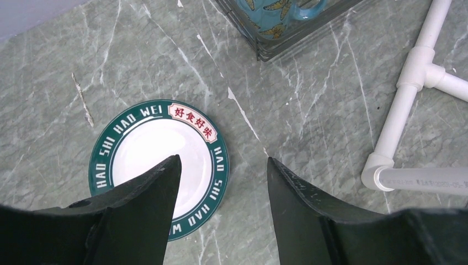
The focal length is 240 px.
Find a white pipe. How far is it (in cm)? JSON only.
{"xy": [441, 180], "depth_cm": 21.4}
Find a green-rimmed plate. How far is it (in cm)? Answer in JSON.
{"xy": [164, 126], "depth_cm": 36.1}
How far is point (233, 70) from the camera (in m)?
0.396
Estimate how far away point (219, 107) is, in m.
0.386
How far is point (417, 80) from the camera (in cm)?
35.1
